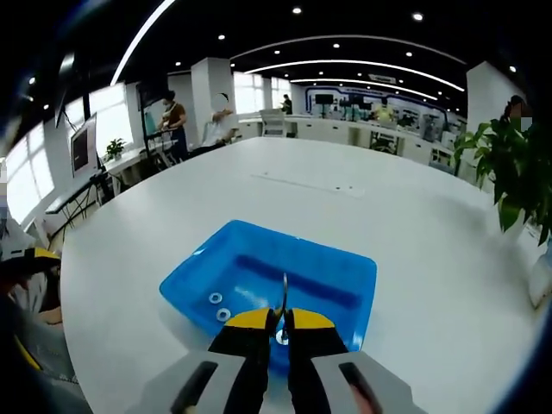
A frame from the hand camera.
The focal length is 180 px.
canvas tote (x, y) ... No canvas tote in this image
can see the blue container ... True
